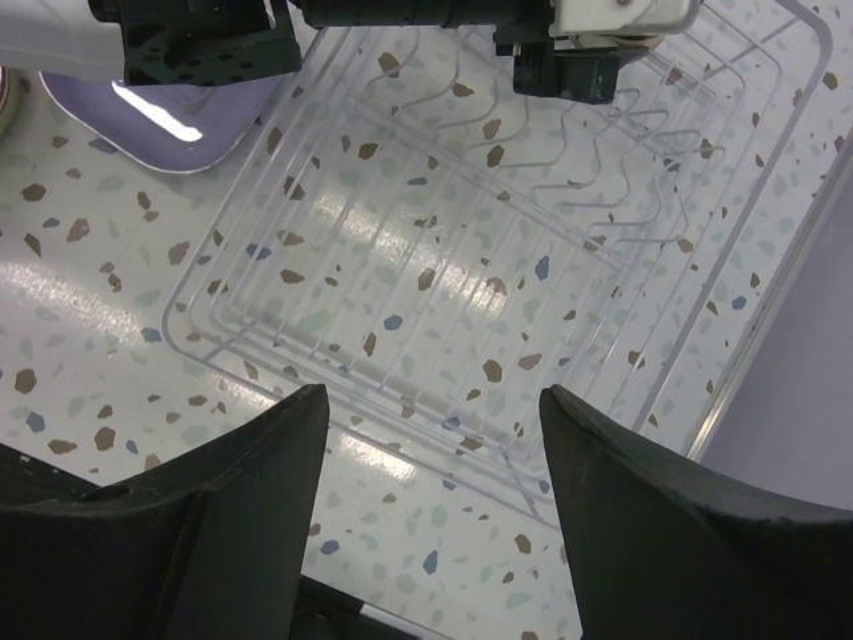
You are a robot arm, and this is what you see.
**Question:** How far does the hand have to reach forward to get level with the dish rack at (440,267)?
[A] 0.241 m [B] 0.455 m
**Answer:** A

**Question:** Measure the sideways offset of the dish rack at (440,267) from the jaws.
**Answer:** 0.004 m right.

